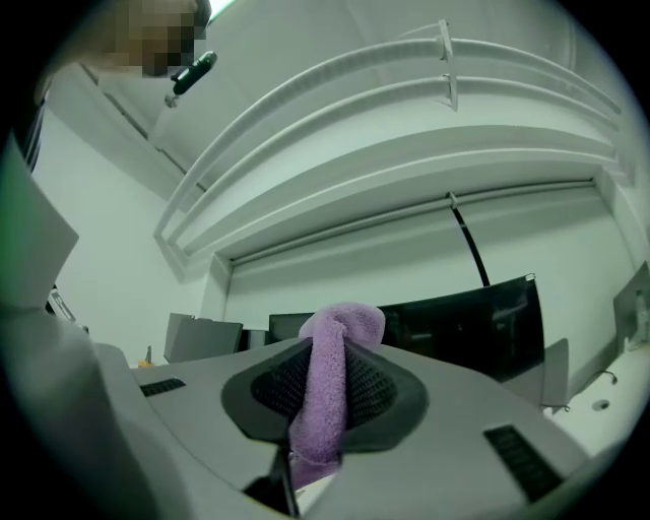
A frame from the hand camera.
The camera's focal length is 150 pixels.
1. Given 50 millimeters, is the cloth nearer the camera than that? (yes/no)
No
